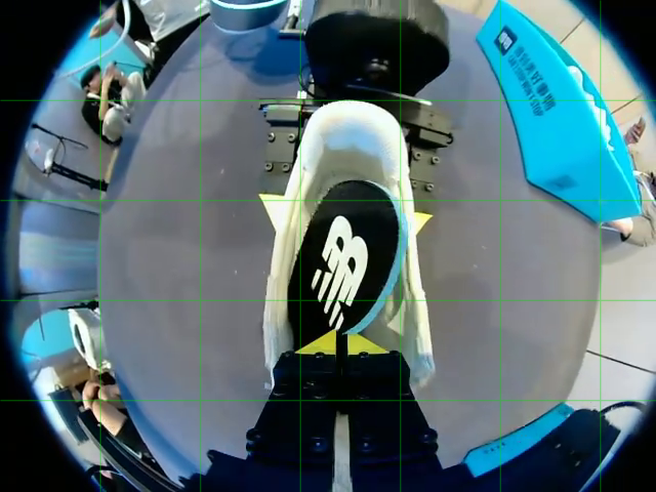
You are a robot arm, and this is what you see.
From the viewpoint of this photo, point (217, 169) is 18.7 cm away.
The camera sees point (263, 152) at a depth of 18.9 cm.
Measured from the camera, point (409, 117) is 11.2 cm away.
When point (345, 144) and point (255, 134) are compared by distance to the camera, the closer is point (345, 144).
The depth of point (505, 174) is 19.4 cm.
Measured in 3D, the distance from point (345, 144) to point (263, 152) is 13.9 cm.
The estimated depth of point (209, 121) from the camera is 18.9 cm.
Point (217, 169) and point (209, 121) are 7.8 cm apart.
